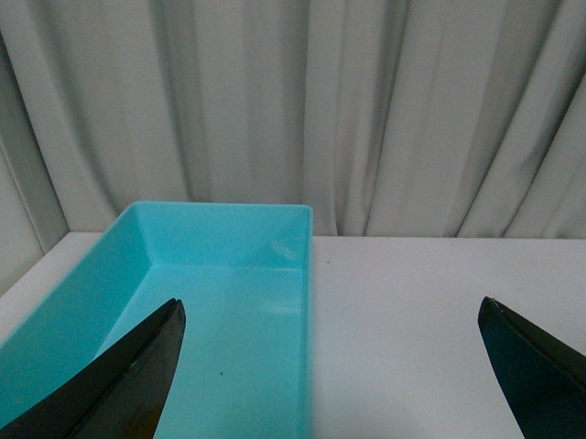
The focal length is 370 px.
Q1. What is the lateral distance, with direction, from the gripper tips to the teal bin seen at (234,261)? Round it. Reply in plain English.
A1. Roughly 9 cm to the left for the teal bin.

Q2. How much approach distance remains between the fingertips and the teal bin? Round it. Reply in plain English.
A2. That'd be 35 cm.

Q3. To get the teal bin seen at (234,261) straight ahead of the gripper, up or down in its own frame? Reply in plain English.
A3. In the gripper frame, pointing straight at the teal bin seen at (234,261) requires the gripper to move down.

